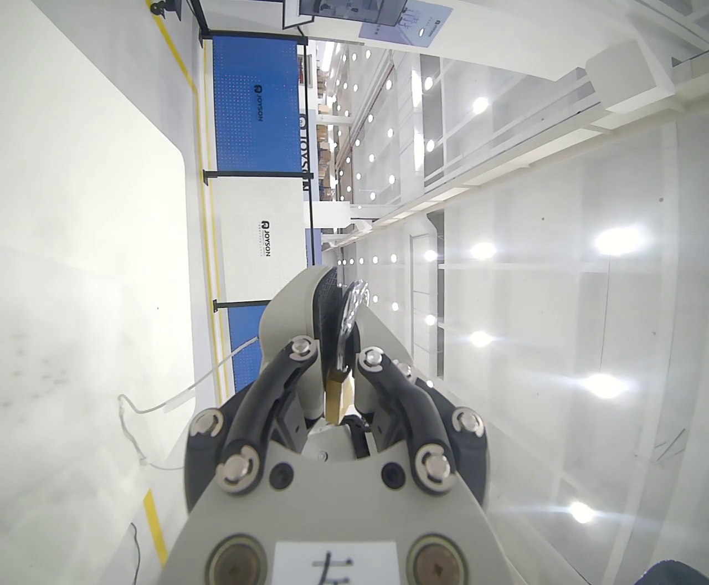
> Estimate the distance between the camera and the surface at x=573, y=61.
2.89 metres.
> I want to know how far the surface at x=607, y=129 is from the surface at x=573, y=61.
2.03 metres.
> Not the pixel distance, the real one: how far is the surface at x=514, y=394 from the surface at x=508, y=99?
7.11 metres.
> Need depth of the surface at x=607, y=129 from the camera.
4.06 metres.
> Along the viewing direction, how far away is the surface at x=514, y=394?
6.60 metres.
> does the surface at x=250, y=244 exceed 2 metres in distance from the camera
Yes.
